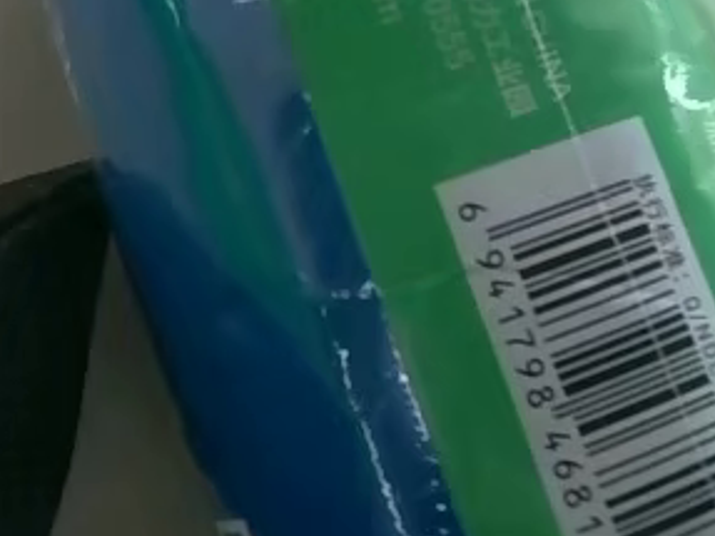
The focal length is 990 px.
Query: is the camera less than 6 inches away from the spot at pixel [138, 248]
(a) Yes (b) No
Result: a
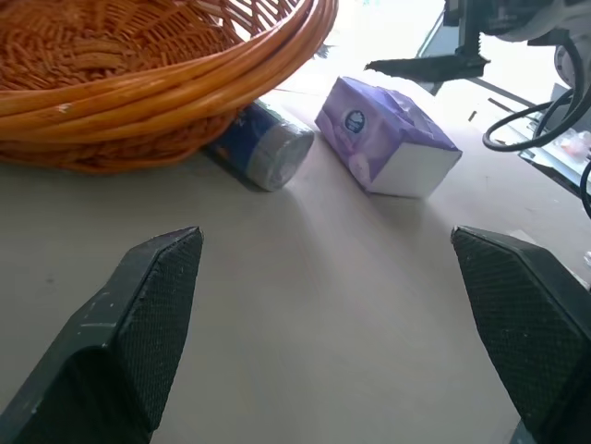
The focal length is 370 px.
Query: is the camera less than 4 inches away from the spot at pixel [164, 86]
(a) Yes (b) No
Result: b
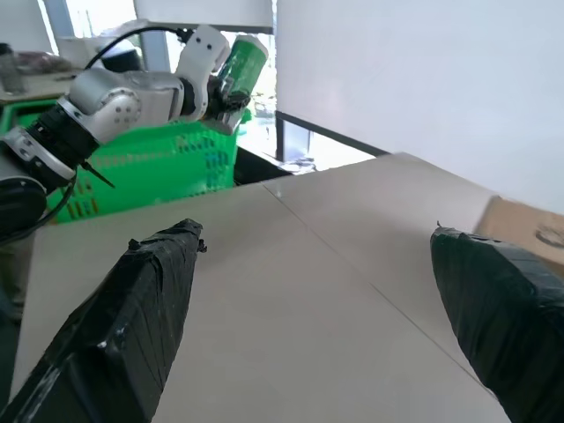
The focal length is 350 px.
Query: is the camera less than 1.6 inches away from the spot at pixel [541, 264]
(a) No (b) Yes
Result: a
